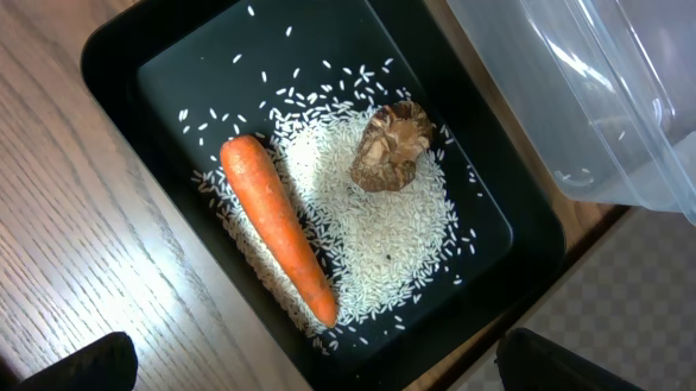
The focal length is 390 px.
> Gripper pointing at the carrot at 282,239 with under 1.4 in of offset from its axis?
no
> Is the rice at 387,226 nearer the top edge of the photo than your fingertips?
yes
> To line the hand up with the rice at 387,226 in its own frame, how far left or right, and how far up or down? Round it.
right 2 in and down 2 in
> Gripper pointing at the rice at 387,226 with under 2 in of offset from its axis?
no
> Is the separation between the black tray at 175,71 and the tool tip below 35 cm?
yes
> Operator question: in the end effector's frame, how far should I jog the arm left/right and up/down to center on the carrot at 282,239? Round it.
left 1 in and down 2 in
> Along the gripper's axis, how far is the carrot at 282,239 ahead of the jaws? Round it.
approximately 5 in
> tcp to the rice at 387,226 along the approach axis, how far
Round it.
approximately 7 in
